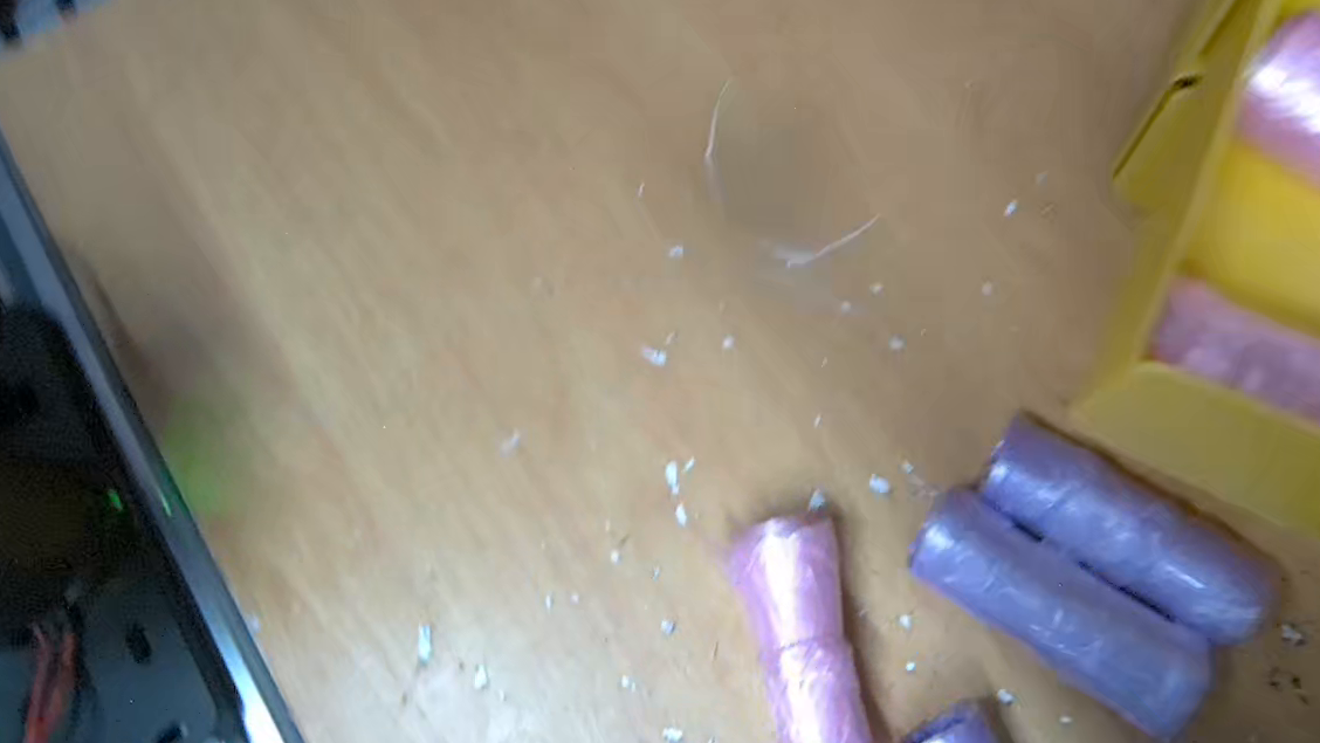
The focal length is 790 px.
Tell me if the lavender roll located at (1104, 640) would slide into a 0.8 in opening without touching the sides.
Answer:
no
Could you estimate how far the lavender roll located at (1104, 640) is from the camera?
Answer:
about 10.5 in
